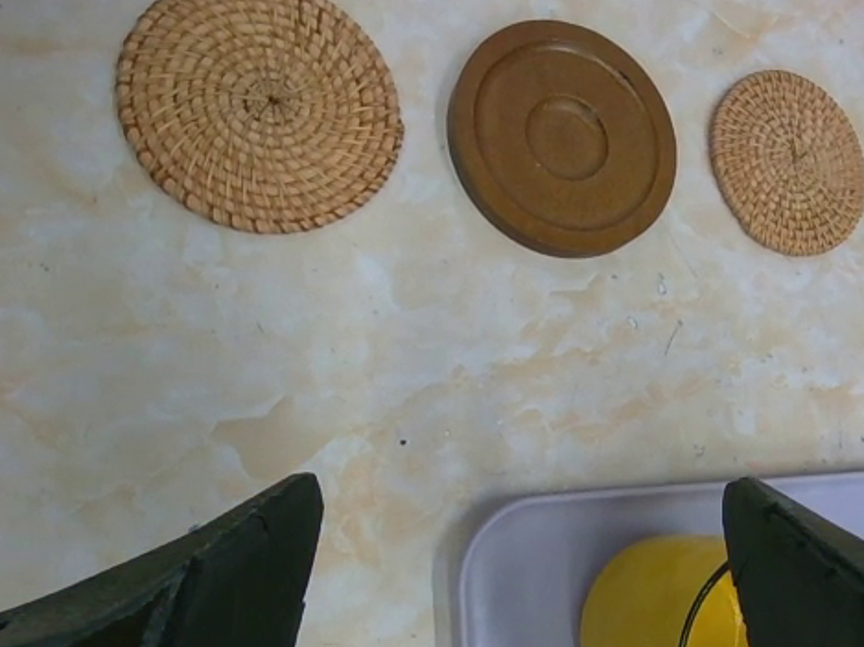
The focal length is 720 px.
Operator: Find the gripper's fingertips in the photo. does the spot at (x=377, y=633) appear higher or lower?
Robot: The spot at (x=377, y=633) is lower in the photo.
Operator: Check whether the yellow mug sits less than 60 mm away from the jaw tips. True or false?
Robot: false
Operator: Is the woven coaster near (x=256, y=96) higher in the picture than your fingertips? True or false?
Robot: True.
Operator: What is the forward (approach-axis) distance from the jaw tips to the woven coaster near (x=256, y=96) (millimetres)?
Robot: 193 mm forward.
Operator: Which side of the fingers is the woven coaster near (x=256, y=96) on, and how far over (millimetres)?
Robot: Approximately 107 mm left.
